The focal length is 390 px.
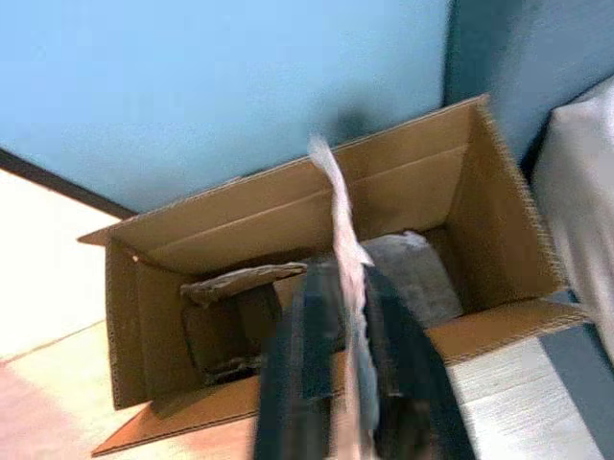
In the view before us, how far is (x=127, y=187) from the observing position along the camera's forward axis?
0.392m

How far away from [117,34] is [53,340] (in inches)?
31.52

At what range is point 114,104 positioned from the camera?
0.308 metres

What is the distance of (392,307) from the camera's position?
0.275 ft

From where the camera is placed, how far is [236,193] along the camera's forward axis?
15.13 inches

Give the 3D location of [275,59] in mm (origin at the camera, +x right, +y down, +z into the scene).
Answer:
(-26, -137, 322)

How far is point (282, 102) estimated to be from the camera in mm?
364

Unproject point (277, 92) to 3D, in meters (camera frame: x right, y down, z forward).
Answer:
(-0.027, -0.120, 0.352)

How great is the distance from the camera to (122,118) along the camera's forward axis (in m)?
0.322

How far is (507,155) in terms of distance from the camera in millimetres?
307

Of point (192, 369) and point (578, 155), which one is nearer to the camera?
point (578, 155)

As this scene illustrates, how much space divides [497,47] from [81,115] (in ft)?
1.088

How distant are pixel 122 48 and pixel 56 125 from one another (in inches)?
3.57

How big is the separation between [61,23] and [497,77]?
0.323 meters

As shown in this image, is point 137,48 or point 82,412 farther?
point 82,412

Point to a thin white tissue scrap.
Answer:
(337, 207)

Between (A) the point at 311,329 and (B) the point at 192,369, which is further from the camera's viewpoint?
(B) the point at 192,369

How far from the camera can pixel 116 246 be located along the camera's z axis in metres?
0.419
